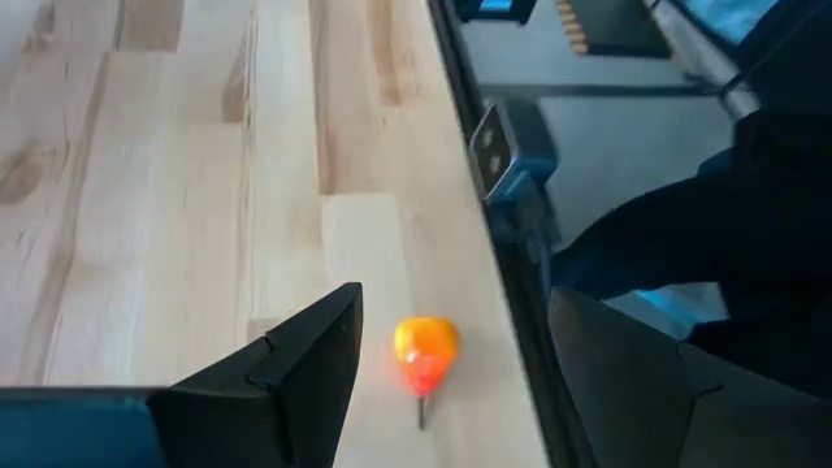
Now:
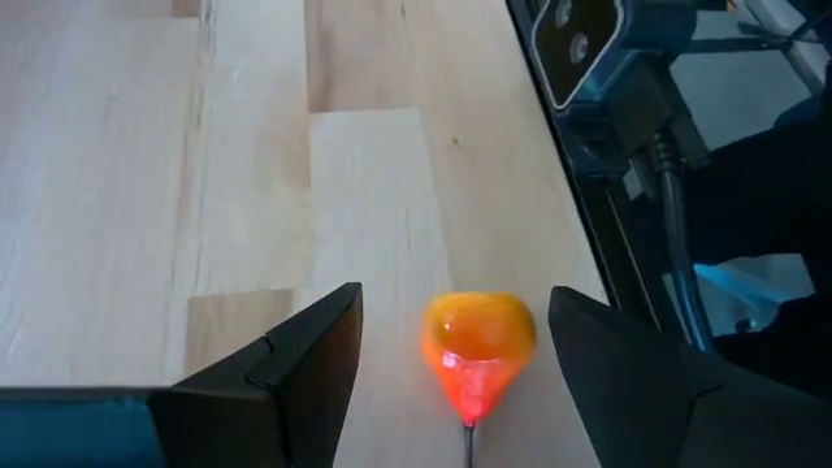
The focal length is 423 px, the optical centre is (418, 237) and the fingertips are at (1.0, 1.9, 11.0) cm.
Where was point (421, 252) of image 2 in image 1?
[395, 291]
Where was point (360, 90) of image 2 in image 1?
[355, 178]
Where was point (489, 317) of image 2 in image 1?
[433, 332]
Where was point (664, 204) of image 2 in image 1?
[540, 265]
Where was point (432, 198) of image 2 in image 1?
[401, 255]
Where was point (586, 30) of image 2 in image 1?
[500, 153]
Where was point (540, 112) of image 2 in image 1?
[476, 196]
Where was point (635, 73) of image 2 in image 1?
[526, 184]
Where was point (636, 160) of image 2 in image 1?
[528, 237]
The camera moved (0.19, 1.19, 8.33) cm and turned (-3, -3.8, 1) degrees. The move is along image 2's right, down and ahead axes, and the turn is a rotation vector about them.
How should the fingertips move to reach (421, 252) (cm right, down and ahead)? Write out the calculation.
Same point in image 1: (395, 291)
Lens distortion: small
Without the rotation = (395, 291) rotated by (3, 3.8, -1) degrees = (424, 269)
Parallax in y = 269 - 252 = 17 px
Pixels from centre = 269 - 237 = 32 px
Depth = (focal length * move down - pixels from centre * move ahead) / parallax = (423 * 1.19 - 32 * 8.33) / 17 = (503.37 - 266.56) / 17 = 236.81 / 17 = 13.9 cm
Right of the camera = (x - centre x) * depth / focal length = (421 - 418) * 13.9 / 423 = 0.1 cm
Down from the camera = (y - centre y) * depth / focal length = (252 - 237) * 13.9 / 423 = 0.5 cm
Offset = (right, down, depth) - fingertips = (0.1, 0.5, 13.9) - (1.0, 1.9, 11.0) = (-0.9, -1.4, 2.9) cm
Would closing now pinch that exact spot? no
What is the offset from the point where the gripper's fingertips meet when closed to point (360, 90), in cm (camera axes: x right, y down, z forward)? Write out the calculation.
Same point in image 1: (355, 178)
Lens distortion: small
Without the rotation = (355, 178) rotated by (3, 3.8, -1) degrees = (382, 157)
Parallax in y = 157 - 90 = 67 px
Pixels from centre = 157 - 237 = -80 px
Depth = (focal length * move down - pixels from centre * move ahead) / parallax = (423 * 1.19 - (-80) * 8.33) / 67 = (503.37 - (-666.4)) / 67 = 1169.77 / 67 = 17.5 cm
Right of the camera = (x - centre x) * depth / focal length = (360 - 418) * 17.5 / 423 = -2.4 cm
Down from the camera = (y - centre y) * depth / focal length = (90 - 237) * 17.5 / 423 = -6.1 cm
Offset = (right, down, depth) - fingertips = (-2.4, -6.1, 17.5) - (1.0, 1.9, 11.0) = (-3.4, -8.0, 6.5) cm
Would closing now pinch that exact spot? no
